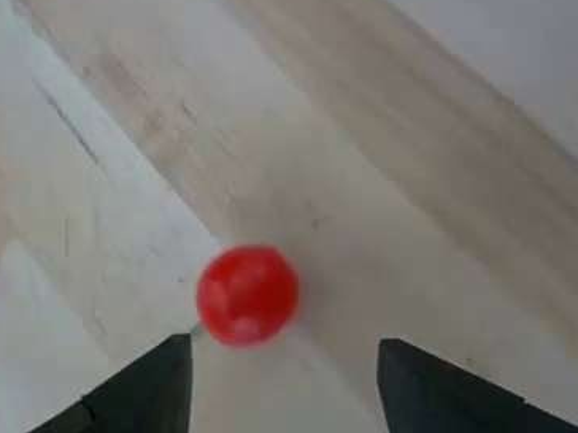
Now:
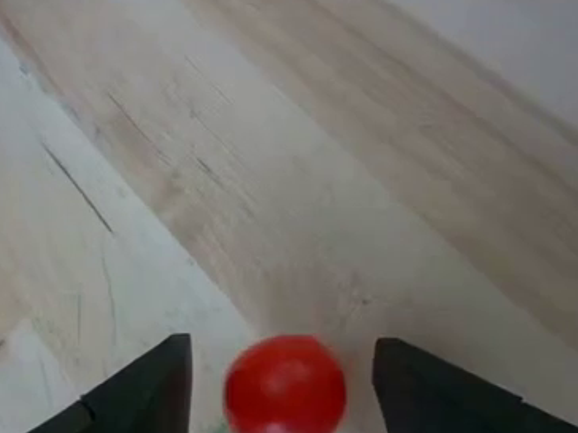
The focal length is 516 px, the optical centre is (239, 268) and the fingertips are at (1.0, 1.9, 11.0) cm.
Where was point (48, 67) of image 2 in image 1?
[41, 13]
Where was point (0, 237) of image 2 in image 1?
out of view
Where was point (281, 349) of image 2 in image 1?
[246, 254]
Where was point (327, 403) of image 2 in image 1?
[283, 296]
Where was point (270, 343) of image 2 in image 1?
[236, 253]
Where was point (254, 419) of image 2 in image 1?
[221, 314]
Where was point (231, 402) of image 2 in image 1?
[201, 302]
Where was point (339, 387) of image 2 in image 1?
[292, 287]
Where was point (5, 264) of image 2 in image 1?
out of view
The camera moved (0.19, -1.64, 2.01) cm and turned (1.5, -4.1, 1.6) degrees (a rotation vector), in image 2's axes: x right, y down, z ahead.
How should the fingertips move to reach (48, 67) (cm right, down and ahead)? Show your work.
In image 1: (41, 13)
Lens distortion: small
Without the rotation = (41, 13) rotated by (-1.5, 4.1, -1.6) degrees = (78, 40)
Shift in x = 78 - 48 = 30 px
Pixels from centre = 78 - 239 = -161 px
Depth = (focal length * move right - pixels from centre * move ahead) / shift = (516 * 0.19 - (-161) * 2.01) / 30 = (98.04 - (-323.61)) / 30 = 421.65 / 30 = 14.1 cm
Right of the camera = (x - centre x) * depth / focal length = (48 - 239) * 14.1 / 516 = -5.2 cm
Down from the camera = (y - centre y) * depth / focal length = (67 - 268) * 14.1 / 516 = -5.5 cm
Offset = (right, down, depth) - fingertips = (-5.2, -5.5, 14.1) - (1.0, 1.9, 11.0) = (-6.2, -7.4, 3.1) cm
Is that point where the fingertips would close? no
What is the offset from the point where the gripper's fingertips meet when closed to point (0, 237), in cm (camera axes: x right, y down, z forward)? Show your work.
In image 1: out of view, so can't triangulate
Depth by eye ~ 14.3 cm
Right of the camera = (x - centre x) * depth / focal length = (0 - 239) * 14.3 / 516 = -6.6 cm
Down from the camera = (y - centre y) * depth / focal length = (237 - 268) * 14.3 / 516 = -0.9 cm
Offset = (right, down, depth) - fingertips = (-6.6, -0.9, 14.3) - (1.0, 1.9, 11.0) = (-7.6, -2.8, 3.3) cm
Is that point where the fingertips would close? no
